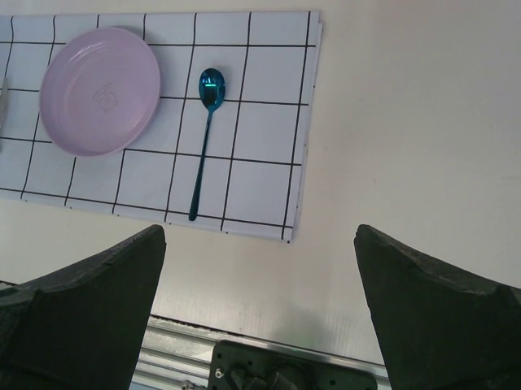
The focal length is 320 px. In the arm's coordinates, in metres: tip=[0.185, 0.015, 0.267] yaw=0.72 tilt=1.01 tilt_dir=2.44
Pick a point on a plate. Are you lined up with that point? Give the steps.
Plate: pixel (100, 89)
Spot straight below the gripper: (306, 228)
Offset right in the picture ≈ -0.308 m
Offset up in the picture ≈ 0.209 m
Picture right, in the arm's axes = (cos(yaw), sin(yaw)) = (cos(0.72), sin(0.72)) = (0.752, 0.659)
Picture up, in the arm's axes = (-sin(yaw), cos(yaw)) = (-0.659, 0.752)
Move = offset right × picture right + offset up × picture up = -0.308 × (0.752, 0.659) + 0.209 × (-0.659, 0.752) = (-0.369, -0.046) m
Goal = tip + move = (0.185, 0.015) + (-0.369, -0.046) = (-0.184, -0.031) m
Distance to move = √((-0.369)² + (-0.046)²) = 0.372 m
Lined up (within 0.02 m)? 0.372 ≥ 0.02, so no
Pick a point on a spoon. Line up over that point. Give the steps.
Spoon: pixel (212, 88)
Spot straight below the gripper: (306, 228)
Offset right in the picture ≈ -0.119 m
Offset up in the picture ≈ 0.184 m
Picture right, in the arm's axes = (cos(yaw), sin(yaw)) = (cos(0.72), sin(0.72)) = (0.752, 0.659)
Picture up, in the arm's axes = (-sin(yaw), cos(yaw)) = (-0.659, 0.752)
Move = offset right × picture right + offset up × picture up = -0.119 × (0.752, 0.659) + 0.184 × (-0.659, 0.752) = (-0.211, 0.060) m
Goal = tip + move = (0.185, 0.015) + (-0.211, 0.060) = (-0.026, 0.075) m
Distance to move = √((-0.211)² + 0.060²) = 0.219 m
Already lined up (within 0.02 m)? 0.219 ≥ 0.02, so no
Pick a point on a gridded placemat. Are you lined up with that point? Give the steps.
Gridded placemat: pixel (264, 52)
Spot straight below the gripper: (306, 228)
Offset right in the picture ≈ -0.055 m
Offset up in the picture ≈ 0.244 m
Picture right, in the arm's axes = (cos(yaw), sin(yaw)) = (cos(0.72), sin(0.72)) = (0.752, 0.659)
Picture up, in the arm's axes = (-sin(yaw), cos(yaw)) = (-0.659, 0.752)
Move = offset right × picture right + offset up × picture up = -0.055 × (0.752, 0.659) + 0.244 × (-0.659, 0.752) = (-0.202, 0.147) m
Goal = tip + move = (0.185, 0.015) + (-0.202, 0.147) = (-0.017, 0.162) m
Distance to move = √((-0.202)² + 0.147²) = 0.250 m
Lined up (within 0.02 m)? 0.250 ≥ 0.02, so no
